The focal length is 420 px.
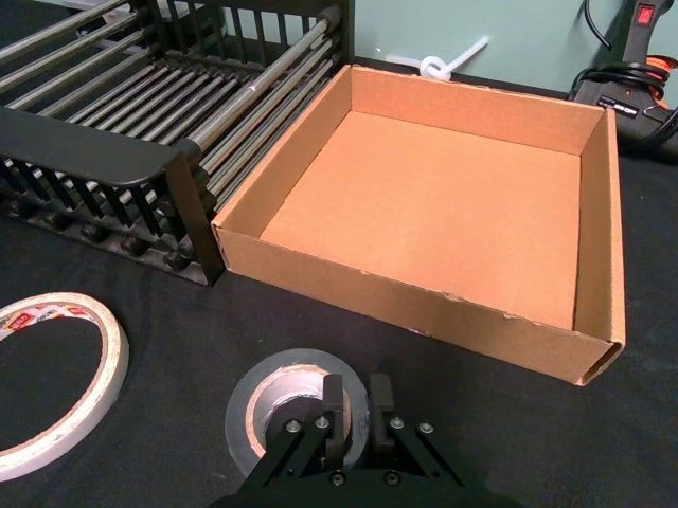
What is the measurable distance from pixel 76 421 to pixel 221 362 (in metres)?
0.07

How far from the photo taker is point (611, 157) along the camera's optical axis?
25.3 cm

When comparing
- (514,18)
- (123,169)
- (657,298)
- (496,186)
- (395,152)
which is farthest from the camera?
(514,18)

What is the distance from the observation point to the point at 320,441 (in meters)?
0.14

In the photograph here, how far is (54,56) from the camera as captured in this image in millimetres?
322

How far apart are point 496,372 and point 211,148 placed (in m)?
0.19

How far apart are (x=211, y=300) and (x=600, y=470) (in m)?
0.20

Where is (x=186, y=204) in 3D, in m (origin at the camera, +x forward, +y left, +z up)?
(0.197, 0.073, 0.026)

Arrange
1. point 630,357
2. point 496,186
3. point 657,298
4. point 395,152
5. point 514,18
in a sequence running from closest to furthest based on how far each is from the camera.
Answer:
point 630,357 → point 657,298 → point 496,186 → point 395,152 → point 514,18

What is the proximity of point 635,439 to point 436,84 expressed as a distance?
264 mm

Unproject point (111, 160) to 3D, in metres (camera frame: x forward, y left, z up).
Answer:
(0.179, 0.099, 0.043)

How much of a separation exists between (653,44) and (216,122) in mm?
348

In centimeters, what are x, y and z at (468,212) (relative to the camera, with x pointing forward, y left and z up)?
(27.8, -8.5, 3.2)

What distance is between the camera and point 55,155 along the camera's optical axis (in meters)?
0.18

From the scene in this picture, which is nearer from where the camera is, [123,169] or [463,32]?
[123,169]

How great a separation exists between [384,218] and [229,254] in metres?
0.10

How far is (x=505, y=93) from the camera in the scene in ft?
1.01

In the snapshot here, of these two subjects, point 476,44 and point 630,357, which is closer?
point 630,357

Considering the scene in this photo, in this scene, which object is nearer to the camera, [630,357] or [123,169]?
[123,169]

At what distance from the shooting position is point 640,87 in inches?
11.74

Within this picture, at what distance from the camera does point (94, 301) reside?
225 millimetres

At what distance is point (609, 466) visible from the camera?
6.84 inches

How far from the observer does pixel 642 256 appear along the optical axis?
0.25 m
